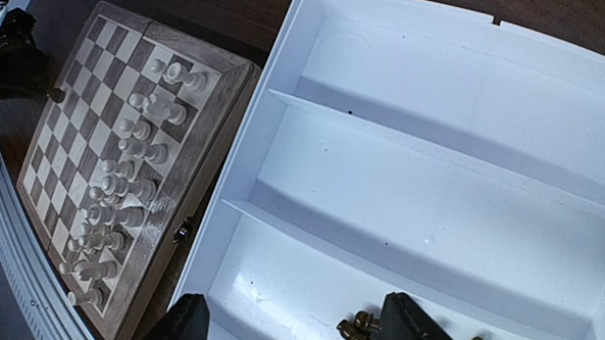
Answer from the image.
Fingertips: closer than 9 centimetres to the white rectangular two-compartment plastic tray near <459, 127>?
Nope
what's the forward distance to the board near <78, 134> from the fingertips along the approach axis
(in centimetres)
23.6 centimetres
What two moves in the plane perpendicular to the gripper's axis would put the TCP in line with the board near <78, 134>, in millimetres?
Left by 232 millimetres / down by 50 millimetres
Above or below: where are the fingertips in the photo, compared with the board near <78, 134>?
Below
